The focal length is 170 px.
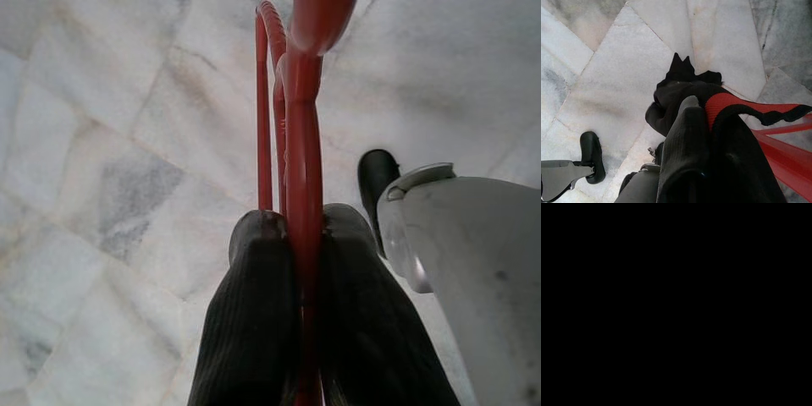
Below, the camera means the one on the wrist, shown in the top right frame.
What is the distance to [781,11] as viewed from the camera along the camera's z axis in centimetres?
65.7

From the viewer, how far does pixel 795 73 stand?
25.62 inches

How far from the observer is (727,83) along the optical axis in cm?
65.5

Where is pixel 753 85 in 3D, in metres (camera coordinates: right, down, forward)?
(0.296, -0.053, 0.654)

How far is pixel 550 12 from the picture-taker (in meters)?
0.674

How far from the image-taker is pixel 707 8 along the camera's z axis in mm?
658

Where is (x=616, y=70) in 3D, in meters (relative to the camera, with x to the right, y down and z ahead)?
(-0.234, -0.112, 0.661)

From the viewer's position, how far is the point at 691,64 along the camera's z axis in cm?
65.6

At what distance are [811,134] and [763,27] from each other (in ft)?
1.472

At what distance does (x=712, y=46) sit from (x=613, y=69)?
394 millimetres

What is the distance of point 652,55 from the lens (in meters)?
0.658

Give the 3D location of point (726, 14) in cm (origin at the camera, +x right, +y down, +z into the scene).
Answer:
(19.1, -32.6, 65.7)

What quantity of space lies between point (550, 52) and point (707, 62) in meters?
0.619

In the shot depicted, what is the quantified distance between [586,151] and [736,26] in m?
0.745

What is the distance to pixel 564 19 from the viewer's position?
672 millimetres

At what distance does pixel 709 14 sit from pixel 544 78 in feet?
2.269

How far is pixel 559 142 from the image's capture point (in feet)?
2.194

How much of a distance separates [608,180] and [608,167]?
0.050 meters
